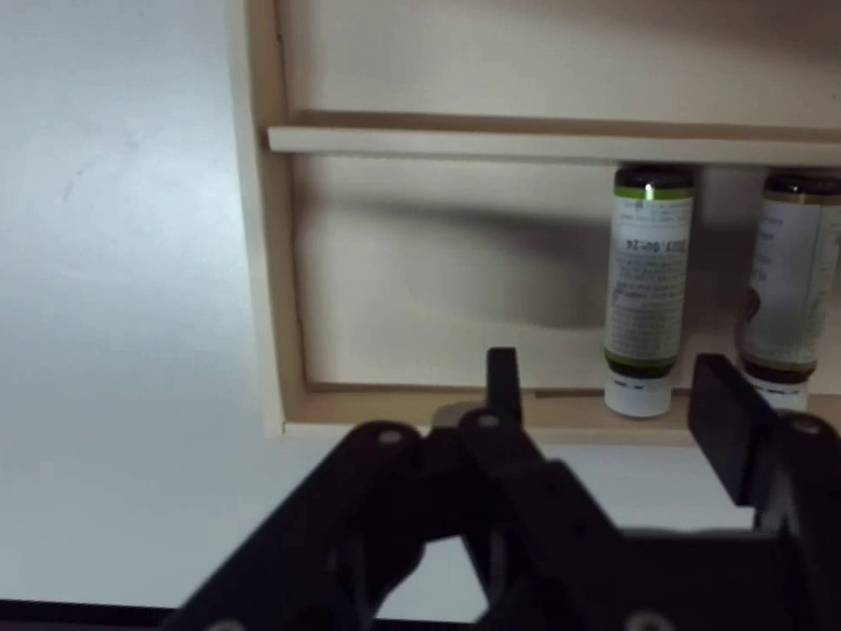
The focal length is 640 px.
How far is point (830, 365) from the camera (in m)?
0.228
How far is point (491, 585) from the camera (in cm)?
10.9
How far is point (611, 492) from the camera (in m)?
0.243
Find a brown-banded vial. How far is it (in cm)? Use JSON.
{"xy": [791, 280], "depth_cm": 19.8}
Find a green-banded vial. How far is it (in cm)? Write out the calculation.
Position in the image: (649, 272)
Edge pixels: (639, 418), (655, 166)
Apparent size = √((655 − 639)² + (418 − 166)²) = 253 px
Real size ≈ 8.2 cm
Distance from the camera = focal length × real size / apparent size = 640 × 8.2 / 253 = 20.7 cm
